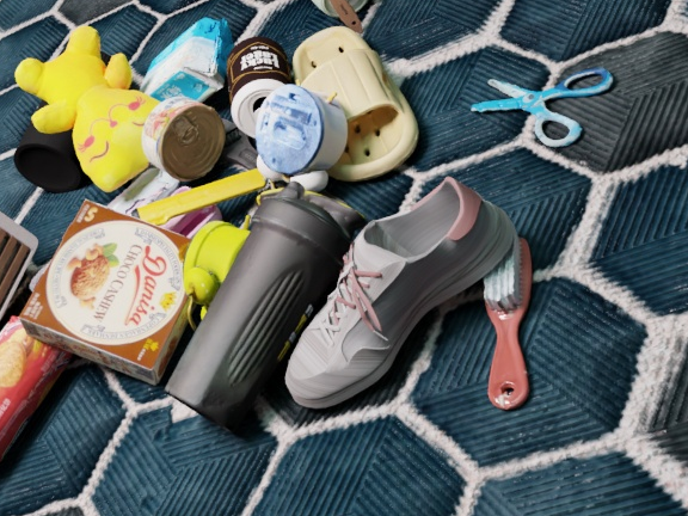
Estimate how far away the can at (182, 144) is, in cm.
118.7
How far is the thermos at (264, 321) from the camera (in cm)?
96.3
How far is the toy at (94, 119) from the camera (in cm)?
126.7
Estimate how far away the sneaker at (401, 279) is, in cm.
90.6
